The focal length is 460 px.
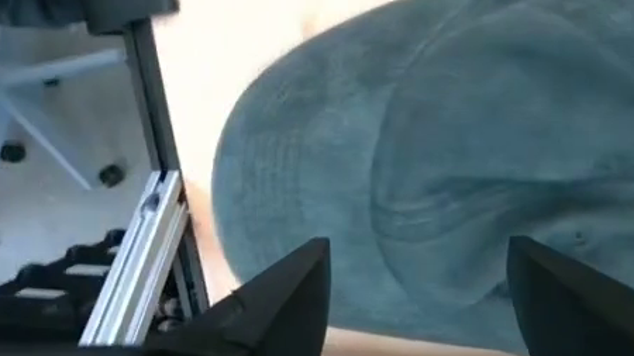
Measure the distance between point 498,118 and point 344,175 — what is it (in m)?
0.06

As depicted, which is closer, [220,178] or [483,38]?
[483,38]

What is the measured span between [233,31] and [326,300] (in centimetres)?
16.9

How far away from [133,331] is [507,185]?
179 millimetres

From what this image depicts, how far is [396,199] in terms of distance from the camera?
16.6 cm

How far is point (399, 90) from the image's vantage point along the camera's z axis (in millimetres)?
163

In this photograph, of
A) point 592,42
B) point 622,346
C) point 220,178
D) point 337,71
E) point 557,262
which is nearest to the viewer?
point 622,346

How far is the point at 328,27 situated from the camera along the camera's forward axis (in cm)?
20.7

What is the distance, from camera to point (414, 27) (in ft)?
0.55

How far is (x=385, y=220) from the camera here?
0.559 ft

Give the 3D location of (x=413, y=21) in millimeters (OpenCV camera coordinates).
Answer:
(37, -59, 169)

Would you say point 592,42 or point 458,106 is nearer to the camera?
point 592,42

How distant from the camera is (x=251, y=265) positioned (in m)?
0.21

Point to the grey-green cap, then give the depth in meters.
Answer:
(554, 148), 0.137 meters

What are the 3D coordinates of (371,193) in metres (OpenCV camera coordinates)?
(0.021, 0.006, 0.172)

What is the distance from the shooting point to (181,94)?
9.87 inches

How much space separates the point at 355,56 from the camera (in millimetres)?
183
